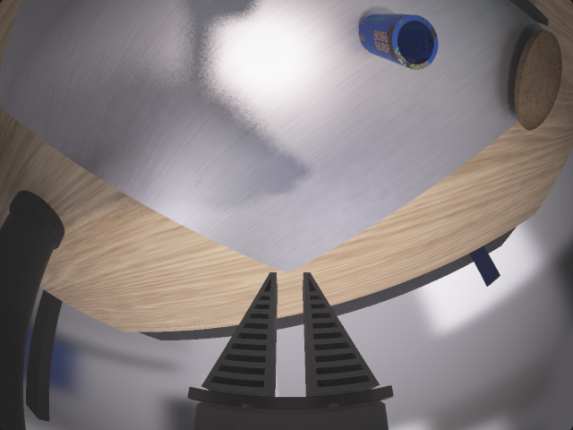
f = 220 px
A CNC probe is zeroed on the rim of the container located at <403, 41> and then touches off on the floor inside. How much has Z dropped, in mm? 37 mm
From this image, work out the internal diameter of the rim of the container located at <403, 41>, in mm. 25 mm
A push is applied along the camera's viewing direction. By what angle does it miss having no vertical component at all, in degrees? 42°
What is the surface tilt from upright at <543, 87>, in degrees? 88°
